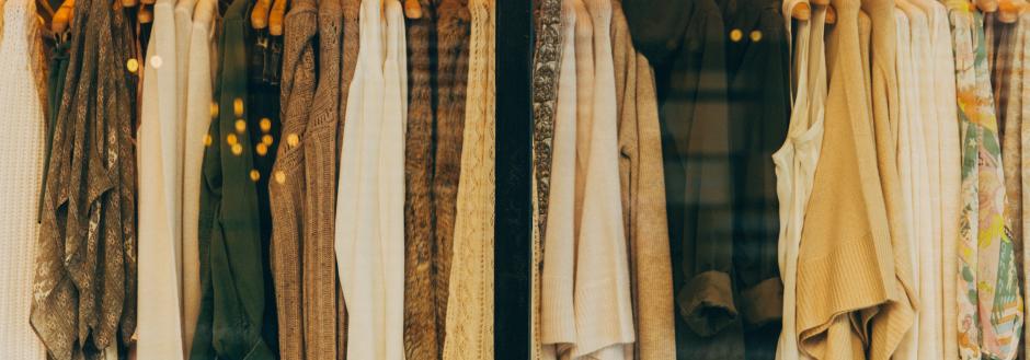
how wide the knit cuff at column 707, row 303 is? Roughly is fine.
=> 0.1 m
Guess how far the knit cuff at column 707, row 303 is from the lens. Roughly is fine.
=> 2.4 m
